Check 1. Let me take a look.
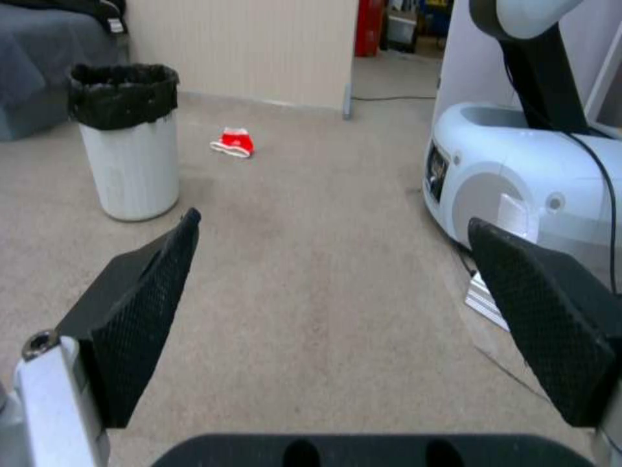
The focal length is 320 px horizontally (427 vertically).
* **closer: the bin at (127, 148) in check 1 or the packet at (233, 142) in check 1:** the bin
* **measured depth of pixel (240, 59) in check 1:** 1.6 m
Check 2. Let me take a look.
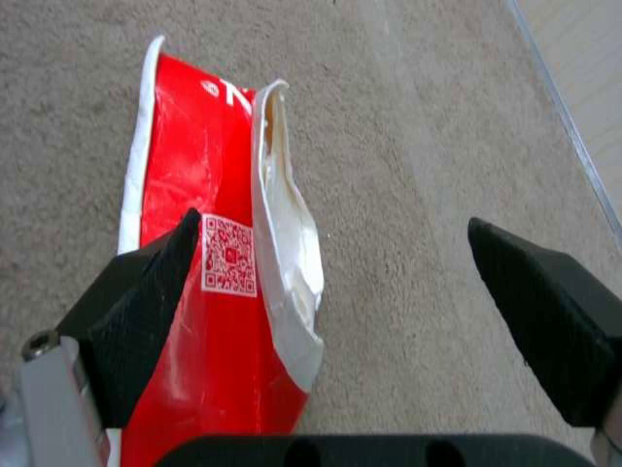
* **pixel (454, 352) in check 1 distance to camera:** 0.6 m
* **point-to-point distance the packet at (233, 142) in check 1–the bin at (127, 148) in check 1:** 0.5 m
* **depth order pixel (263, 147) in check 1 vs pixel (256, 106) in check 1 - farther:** pixel (256, 106) in check 1
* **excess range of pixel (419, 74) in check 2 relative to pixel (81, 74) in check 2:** 0.2 m
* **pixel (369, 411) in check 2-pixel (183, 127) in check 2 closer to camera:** pixel (183, 127) in check 2
